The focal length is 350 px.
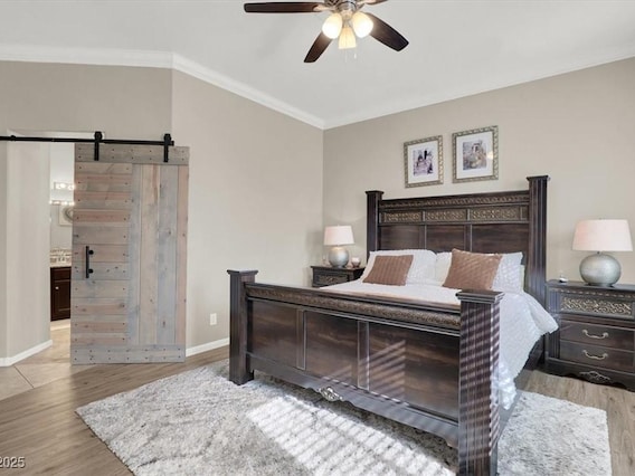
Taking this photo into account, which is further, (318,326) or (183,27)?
(183,27)

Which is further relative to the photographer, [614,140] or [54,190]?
[54,190]

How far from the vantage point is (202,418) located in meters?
2.30

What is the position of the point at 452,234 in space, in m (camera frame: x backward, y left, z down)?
(-3.94, -1.54, -0.04)

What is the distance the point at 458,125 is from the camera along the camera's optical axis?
404cm

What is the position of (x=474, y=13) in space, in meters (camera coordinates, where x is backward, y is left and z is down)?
(-2.73, -1.24, -1.77)

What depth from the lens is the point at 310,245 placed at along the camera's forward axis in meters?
5.15

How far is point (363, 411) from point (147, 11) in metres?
3.48

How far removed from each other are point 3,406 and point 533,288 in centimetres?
448

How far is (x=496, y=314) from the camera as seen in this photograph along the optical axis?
5.40 ft

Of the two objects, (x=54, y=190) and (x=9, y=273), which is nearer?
(x=9, y=273)

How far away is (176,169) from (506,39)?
10.8 feet

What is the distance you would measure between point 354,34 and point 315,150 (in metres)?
2.82

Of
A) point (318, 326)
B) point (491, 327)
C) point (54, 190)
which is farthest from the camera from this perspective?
point (54, 190)

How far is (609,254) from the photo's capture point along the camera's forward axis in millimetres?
3177

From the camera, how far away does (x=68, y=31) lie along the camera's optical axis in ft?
10.1

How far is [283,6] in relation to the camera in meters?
2.14

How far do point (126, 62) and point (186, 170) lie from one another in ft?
3.99

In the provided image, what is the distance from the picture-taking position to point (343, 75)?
3821mm

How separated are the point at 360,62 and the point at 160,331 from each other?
3.35 meters

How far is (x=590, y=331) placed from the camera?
290cm

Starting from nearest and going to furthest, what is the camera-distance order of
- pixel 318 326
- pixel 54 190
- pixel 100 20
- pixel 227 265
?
pixel 318 326 < pixel 100 20 < pixel 227 265 < pixel 54 190

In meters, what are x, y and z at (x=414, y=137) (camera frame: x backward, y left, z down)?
(-4.38, -1.23, -1.27)
